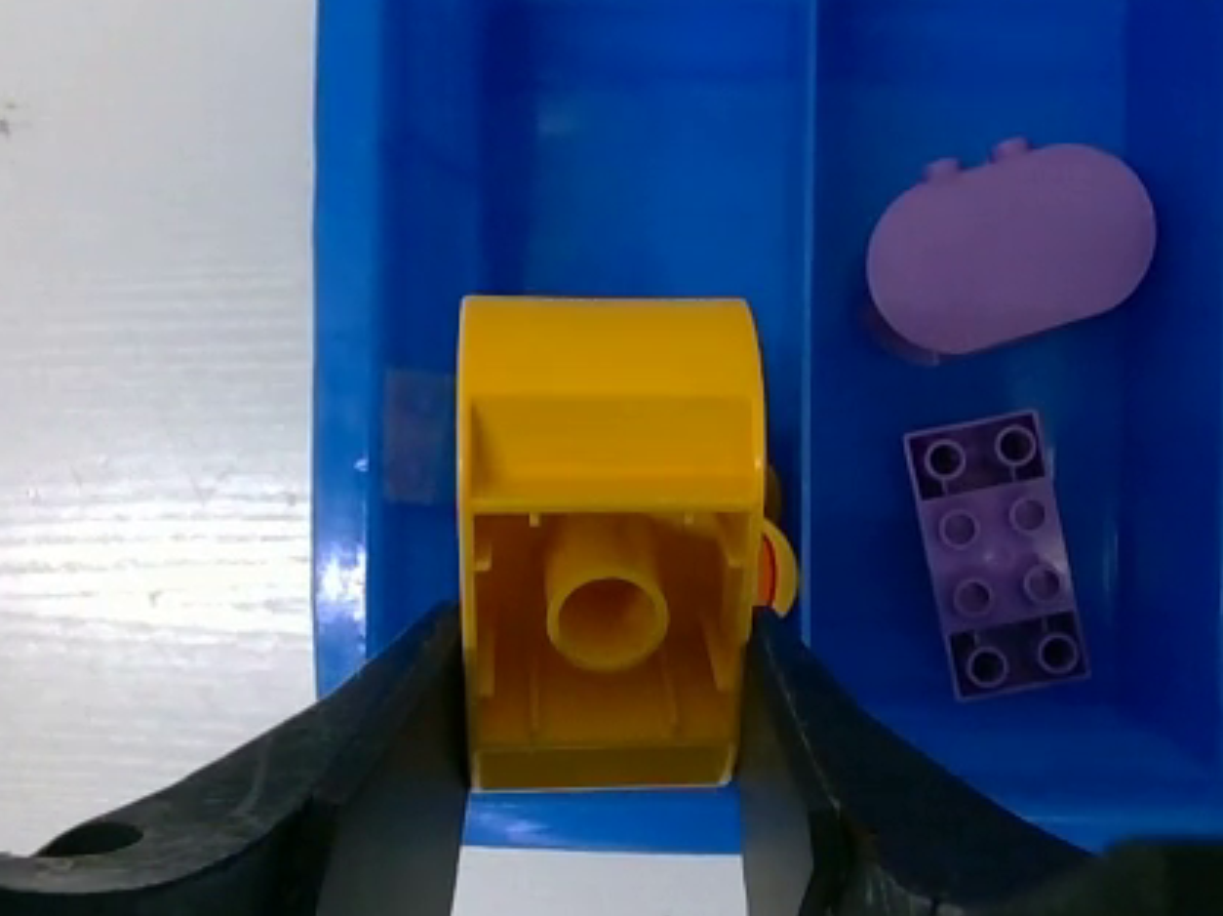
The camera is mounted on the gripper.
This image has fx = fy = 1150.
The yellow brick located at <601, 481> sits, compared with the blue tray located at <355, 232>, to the right in the photo.
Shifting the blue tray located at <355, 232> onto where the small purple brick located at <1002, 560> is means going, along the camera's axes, 136 millimeters right, 64 millimeters down and 51 millimeters forward.
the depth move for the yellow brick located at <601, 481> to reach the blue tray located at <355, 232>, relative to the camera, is farther
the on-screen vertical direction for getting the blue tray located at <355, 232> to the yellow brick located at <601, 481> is down
